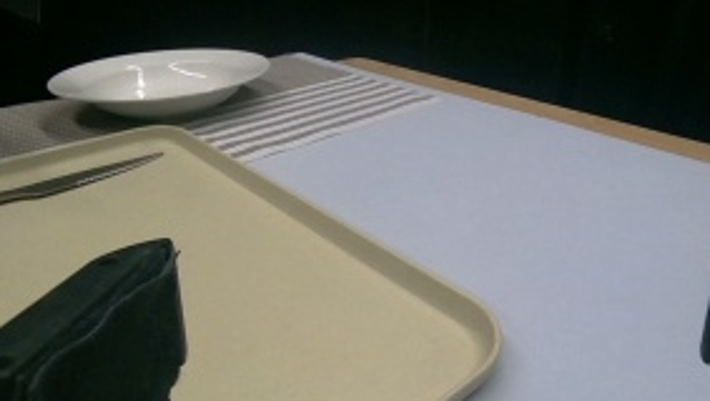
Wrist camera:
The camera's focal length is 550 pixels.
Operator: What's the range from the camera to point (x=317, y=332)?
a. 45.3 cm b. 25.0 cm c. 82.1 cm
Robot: b.
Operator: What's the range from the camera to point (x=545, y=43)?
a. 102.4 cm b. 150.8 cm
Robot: b.
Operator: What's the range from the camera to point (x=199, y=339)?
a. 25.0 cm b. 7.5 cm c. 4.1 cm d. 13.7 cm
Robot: a.
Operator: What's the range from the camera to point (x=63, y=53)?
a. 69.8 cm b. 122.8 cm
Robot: a.
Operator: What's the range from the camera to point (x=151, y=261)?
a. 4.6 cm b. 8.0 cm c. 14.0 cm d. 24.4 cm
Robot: b.
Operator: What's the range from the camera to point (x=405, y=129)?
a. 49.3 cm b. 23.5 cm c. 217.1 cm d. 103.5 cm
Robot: a.
